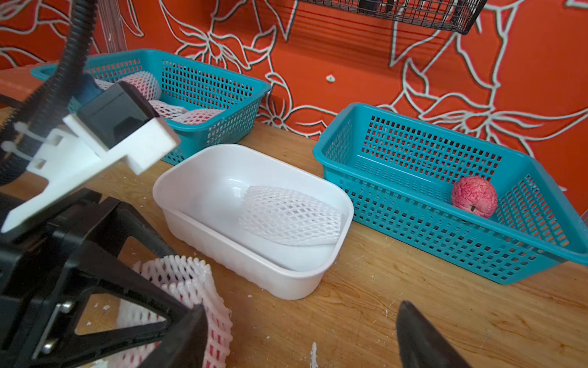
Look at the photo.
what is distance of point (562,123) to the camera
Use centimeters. 44.7 centimeters
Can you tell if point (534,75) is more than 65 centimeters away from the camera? no
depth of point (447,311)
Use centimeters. 32.4 centimeters
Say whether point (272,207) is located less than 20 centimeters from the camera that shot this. no
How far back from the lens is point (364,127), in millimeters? 549 millimeters
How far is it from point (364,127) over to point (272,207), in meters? 0.288 meters
